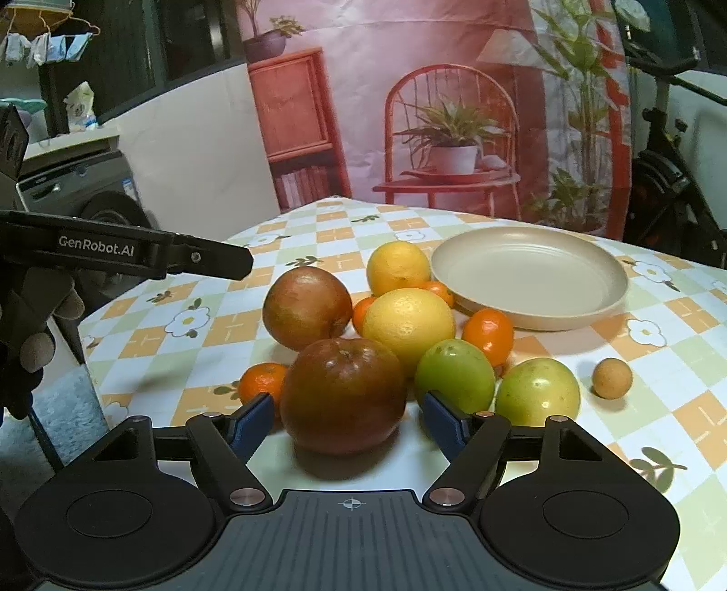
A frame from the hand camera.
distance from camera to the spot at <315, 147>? 84.6 centimeters
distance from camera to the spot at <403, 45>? 68.5 centimeters
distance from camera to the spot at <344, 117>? 80.2 centimeters
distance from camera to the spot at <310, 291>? 23.6 centimeters
